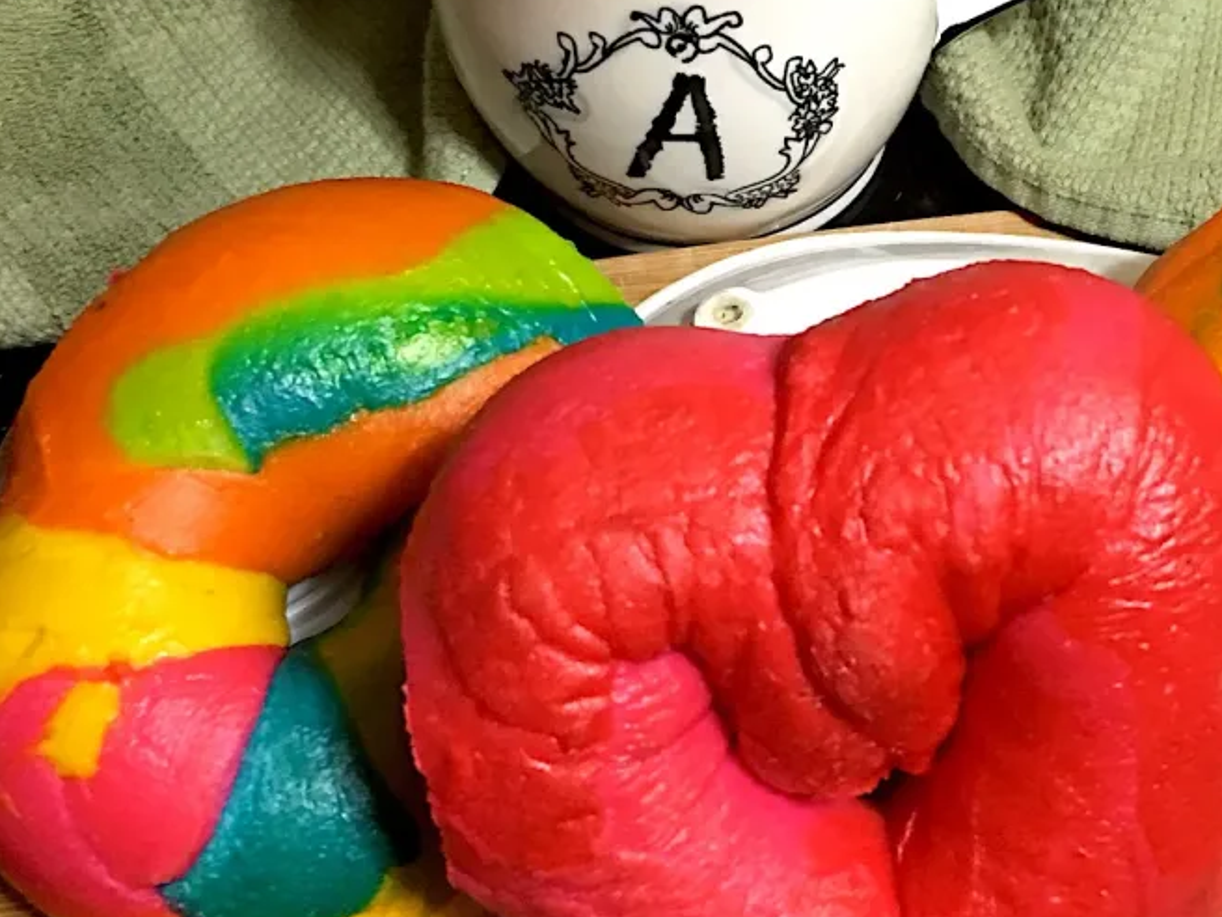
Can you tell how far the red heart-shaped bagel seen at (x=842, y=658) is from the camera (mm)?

334mm

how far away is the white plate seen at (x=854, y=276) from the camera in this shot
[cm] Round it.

45cm

